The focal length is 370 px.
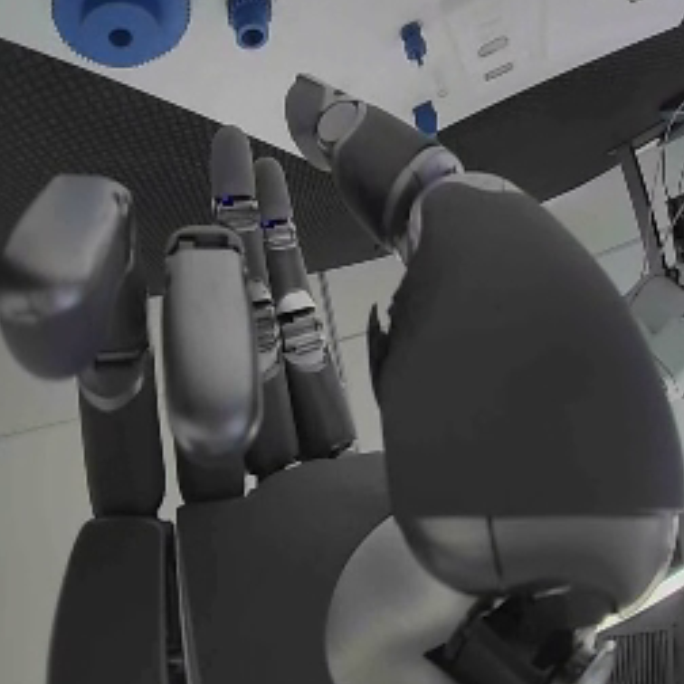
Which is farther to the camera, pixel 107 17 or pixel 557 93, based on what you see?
pixel 557 93

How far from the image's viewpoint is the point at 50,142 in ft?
0.616

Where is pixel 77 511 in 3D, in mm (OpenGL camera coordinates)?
(-791, -447, -929)

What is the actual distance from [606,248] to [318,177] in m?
1.375

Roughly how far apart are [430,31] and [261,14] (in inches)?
4.73

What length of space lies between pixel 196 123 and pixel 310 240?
0.422m

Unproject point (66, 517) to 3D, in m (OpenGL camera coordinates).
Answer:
(-0.831, -0.467, -0.921)

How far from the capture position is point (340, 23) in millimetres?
172

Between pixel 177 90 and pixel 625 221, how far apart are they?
1.597 m

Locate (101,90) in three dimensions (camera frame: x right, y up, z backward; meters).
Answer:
(-0.146, 0.111, -0.167)

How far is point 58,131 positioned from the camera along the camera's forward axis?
0.183 meters

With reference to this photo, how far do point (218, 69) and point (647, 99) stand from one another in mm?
622

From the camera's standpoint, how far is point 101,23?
103 millimetres

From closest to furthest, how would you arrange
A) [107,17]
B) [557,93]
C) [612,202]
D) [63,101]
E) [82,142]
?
[107,17] → [63,101] → [82,142] → [557,93] → [612,202]

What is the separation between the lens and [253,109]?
0.753 feet

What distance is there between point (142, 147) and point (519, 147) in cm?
50.9

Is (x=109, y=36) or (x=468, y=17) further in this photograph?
(x=468, y=17)

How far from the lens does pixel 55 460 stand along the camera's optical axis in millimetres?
913

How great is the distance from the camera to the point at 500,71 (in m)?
0.243

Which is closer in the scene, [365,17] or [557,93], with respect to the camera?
[365,17]

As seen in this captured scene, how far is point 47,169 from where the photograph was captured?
21.4 cm

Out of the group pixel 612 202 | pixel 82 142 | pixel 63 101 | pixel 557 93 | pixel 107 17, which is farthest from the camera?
pixel 612 202

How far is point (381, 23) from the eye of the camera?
17.8 centimetres
